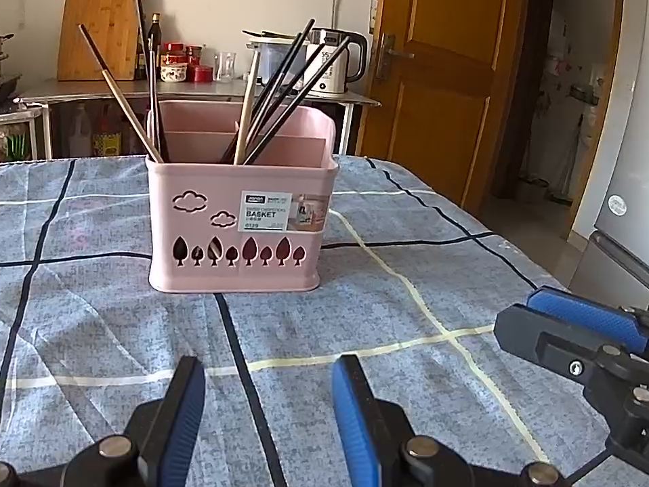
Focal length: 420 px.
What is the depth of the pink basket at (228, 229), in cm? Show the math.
Actual span ≈ 13.7 cm
Edge pixels: (150, 196), (330, 196)
Apparent span = 330 − 150 = 180 px
Distance = focal length × actual span ÷ apparent span = 420 × 13.7 ÷ 180 = 32.0 cm
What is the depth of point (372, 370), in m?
0.276
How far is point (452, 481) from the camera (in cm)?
6.2
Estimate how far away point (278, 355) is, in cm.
28.1
